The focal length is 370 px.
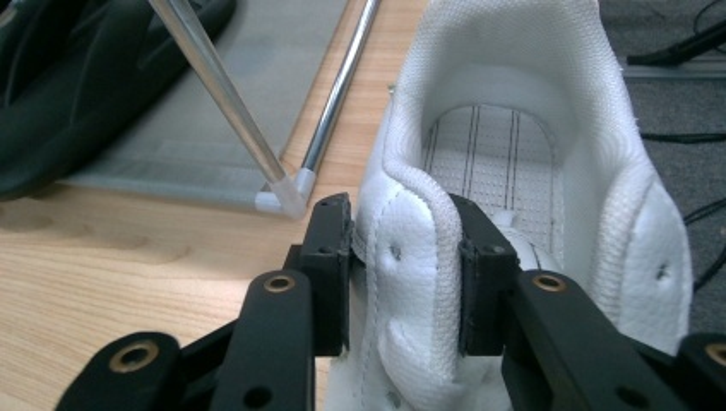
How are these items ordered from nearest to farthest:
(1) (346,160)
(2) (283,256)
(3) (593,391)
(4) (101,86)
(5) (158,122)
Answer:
(3) (593,391) < (2) (283,256) < (1) (346,160) < (4) (101,86) < (5) (158,122)

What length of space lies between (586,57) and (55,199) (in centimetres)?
32.7

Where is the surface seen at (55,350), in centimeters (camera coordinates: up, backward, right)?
(-7.9, -20.2, -16.7)

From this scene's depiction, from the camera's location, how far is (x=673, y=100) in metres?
1.00

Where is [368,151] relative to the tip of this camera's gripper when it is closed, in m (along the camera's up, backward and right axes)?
(0.039, -0.115, -0.005)

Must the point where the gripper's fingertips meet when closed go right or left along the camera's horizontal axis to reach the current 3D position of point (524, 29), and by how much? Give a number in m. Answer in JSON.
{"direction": "right", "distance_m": 0.044}

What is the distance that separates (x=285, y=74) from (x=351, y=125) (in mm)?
78

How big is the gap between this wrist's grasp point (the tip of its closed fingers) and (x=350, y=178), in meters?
0.11

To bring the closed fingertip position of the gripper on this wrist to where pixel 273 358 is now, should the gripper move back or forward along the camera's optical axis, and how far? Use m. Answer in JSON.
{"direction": "back", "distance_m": 0.061}

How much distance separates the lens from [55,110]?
10.13 inches

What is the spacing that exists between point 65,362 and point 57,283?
0.175 ft

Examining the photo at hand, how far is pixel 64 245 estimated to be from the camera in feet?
0.79

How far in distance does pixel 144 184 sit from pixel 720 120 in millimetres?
1273

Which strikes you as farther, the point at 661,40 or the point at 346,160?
the point at 661,40

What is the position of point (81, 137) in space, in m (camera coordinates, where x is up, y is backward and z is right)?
(0.045, -0.247, -0.188)

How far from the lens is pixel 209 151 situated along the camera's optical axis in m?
0.25

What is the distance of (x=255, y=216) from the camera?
0.723 ft

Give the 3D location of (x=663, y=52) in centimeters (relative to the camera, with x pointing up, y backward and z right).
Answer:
(43.1, -104.0, 84.8)

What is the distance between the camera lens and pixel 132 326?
0.20m

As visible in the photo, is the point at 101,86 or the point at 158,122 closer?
the point at 101,86

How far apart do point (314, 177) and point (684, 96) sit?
3.985 ft

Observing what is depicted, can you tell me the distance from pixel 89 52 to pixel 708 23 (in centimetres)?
156.3

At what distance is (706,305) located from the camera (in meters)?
0.76

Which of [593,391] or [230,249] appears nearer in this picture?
[593,391]

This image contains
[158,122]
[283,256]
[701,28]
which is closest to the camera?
[283,256]

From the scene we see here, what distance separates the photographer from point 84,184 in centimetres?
25.4

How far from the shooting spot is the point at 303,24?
0.30 m
